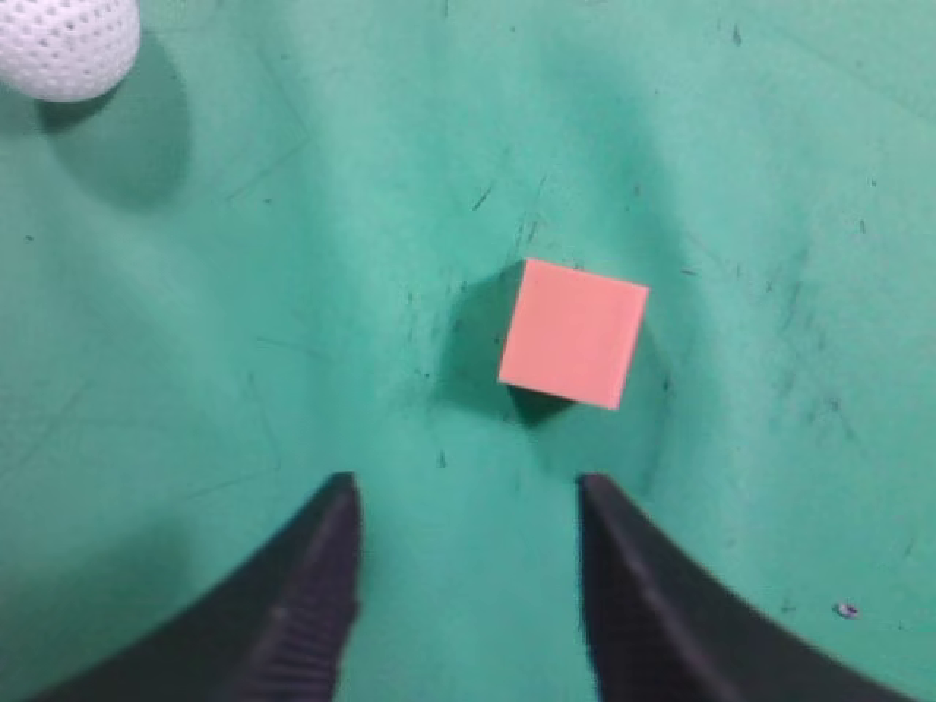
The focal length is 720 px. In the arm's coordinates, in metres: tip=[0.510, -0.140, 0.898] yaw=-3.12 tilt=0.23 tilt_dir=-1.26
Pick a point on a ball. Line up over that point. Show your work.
Ball: pixel (66, 44)
Spot straight below the gripper: (478, 356)
Gap right in the picture ≈ -0.094 m
Gap up in the picture ≈ 0.079 m
Picture right, in the arm's axes = (cos(yaw), sin(yaw)) = (cos(-3.12), sin(-3.12)) = (-1.000, -0.022)
Picture up, in the arm's axes = (-sin(yaw), cos(yaw)) = (0.022, -1.000)
Move = gap right · picture right + gap up · picture up = -0.094 · (-1.000, -0.022) + 0.079 · (0.022, -1.000) = (0.096, -0.077) m
Goal = tip + move = (0.510, -0.140) + (0.096, -0.077) = (0.606, -0.217) m
Length of the move = √(0.096² + (-0.077)²) = 0.123 m
Lined up before the move (within 0.02 m)? 0.123 ≥ 0.02, so no
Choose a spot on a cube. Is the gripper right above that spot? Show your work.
Cube: pixel (574, 331)
Spot straight below the gripper: (478, 356)
Gap right in the picture ≈ 0.023 m
Gap up in the picture ≈ 0.014 m
Picture right, in the arm's axes = (cos(yaw), sin(yaw)) = (cos(-3.12), sin(-3.12)) = (-1.000, -0.022)
Picture up, in the arm's axes = (-sin(yaw), cos(yaw)) = (0.022, -1.000)
Move = gap right · picture right + gap up · picture up = 0.023 · (-1.000, -0.022) + 0.014 · (0.022, -1.000) = (-0.023, -0.015) m
Goal = tip + move = (0.510, -0.140) + (-0.023, -0.015) = (0.487, -0.155) m
Length of the move = √((-0.023)² + (-0.015)²) = 0.027 m
Lined up (within 0.02 m)? 0.027 ≥ 0.02, so no
